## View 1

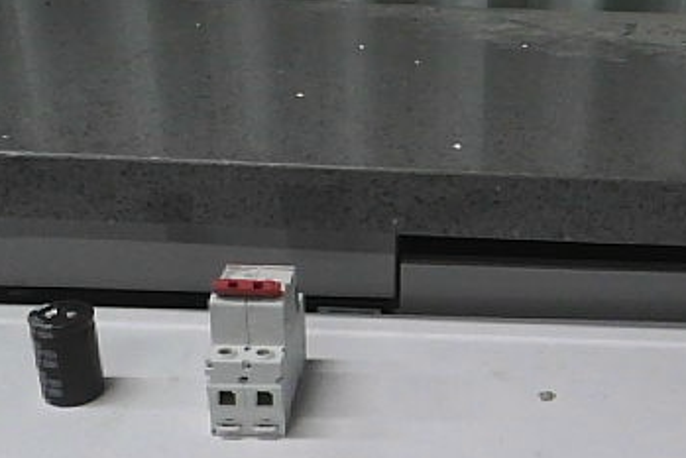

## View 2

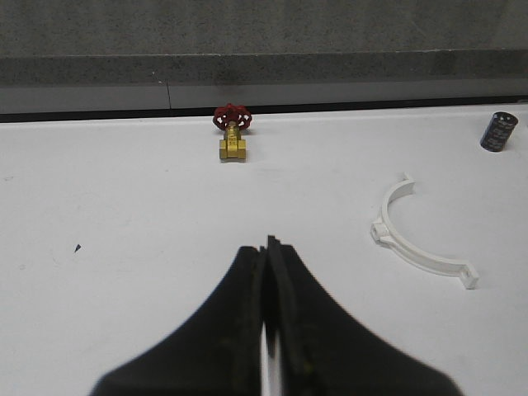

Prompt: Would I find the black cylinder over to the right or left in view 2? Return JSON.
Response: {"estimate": "right"}

